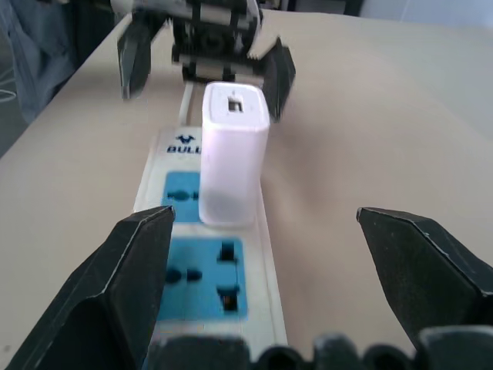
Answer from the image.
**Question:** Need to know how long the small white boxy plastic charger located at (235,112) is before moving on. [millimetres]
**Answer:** 60 mm.

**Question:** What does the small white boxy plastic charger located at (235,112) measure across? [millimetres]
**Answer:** 23 mm

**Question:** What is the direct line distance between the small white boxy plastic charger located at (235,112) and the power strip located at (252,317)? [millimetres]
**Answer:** Straight line: 72 mm.

